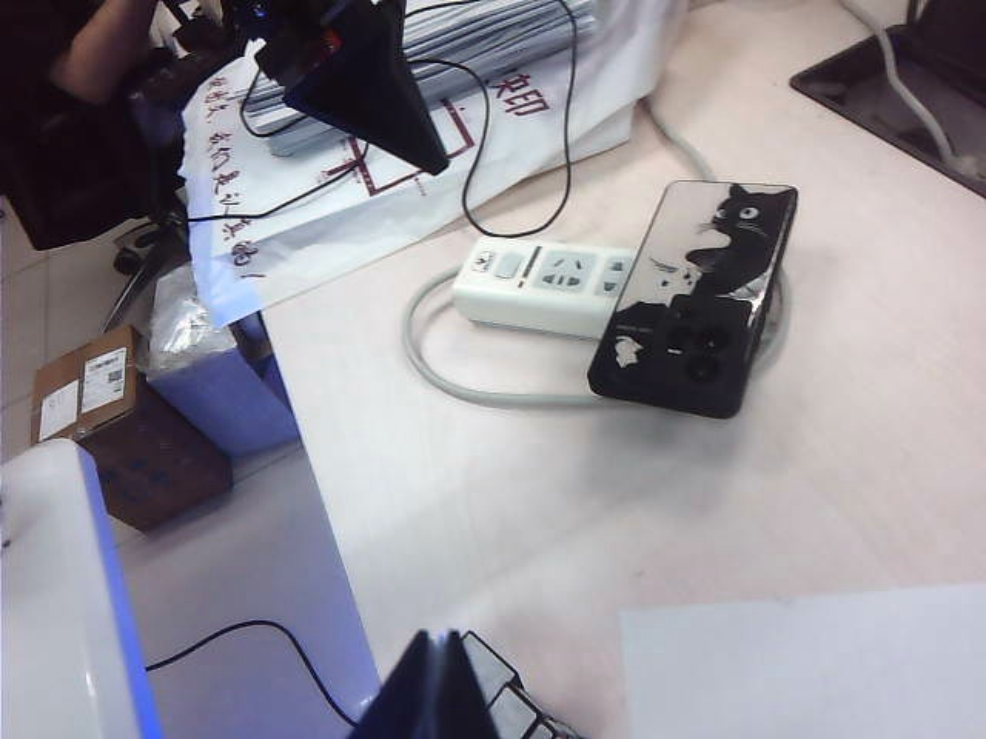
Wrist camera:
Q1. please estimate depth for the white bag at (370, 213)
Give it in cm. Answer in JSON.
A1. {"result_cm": 57.2}

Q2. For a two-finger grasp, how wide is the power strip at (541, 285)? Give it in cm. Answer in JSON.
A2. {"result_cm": 6.1}

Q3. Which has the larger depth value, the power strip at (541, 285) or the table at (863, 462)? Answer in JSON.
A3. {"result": "power strip"}

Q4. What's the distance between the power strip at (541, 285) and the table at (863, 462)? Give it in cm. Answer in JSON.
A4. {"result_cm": 20.7}

